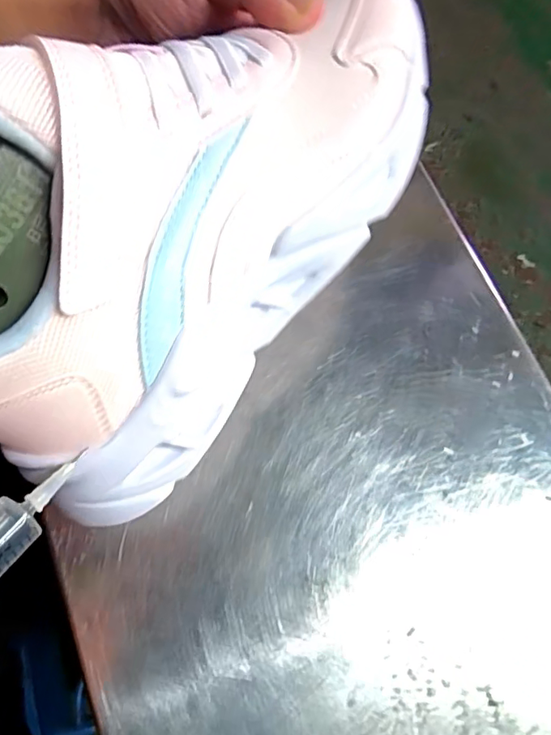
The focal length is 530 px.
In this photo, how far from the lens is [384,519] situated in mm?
232

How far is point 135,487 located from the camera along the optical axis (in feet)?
0.595

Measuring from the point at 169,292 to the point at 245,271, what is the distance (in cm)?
3.0

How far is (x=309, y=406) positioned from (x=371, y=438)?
0.031 meters

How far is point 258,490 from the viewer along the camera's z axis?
23.1 cm

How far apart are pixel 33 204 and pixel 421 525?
0.193 m

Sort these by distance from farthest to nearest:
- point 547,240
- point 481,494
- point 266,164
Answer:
point 547,240 > point 481,494 > point 266,164

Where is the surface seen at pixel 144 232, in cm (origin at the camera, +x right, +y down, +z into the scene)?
(-4.1, -4.1, 16.1)

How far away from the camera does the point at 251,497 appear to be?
0.230 meters

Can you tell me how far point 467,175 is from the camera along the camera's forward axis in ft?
1.092

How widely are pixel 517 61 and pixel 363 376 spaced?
0.790ft

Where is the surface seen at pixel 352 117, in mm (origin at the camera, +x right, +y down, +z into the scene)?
(24, -84, 189)

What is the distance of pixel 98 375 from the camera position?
16.0 centimetres

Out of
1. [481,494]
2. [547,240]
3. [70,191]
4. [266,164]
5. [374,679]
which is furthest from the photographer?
[547,240]

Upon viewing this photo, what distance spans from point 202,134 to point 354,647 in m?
0.199

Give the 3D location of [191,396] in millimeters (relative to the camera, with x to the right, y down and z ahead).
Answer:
(-30, 11, 180)

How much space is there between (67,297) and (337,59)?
124mm

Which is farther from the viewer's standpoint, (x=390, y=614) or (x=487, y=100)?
(x=487, y=100)

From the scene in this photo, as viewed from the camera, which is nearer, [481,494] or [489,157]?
[481,494]

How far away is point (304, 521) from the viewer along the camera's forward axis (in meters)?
0.228

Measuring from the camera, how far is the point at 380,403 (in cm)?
24.9

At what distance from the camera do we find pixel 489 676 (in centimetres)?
21.3

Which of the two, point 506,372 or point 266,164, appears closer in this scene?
point 266,164
